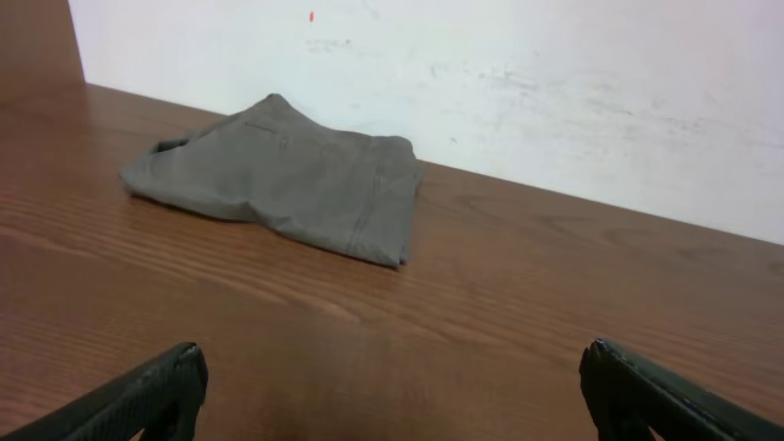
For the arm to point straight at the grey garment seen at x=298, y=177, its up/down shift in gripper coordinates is 71 mm down.
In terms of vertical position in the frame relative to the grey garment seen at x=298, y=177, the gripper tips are further down.
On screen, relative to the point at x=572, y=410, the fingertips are higher.
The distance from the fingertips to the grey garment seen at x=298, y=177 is 350 mm.
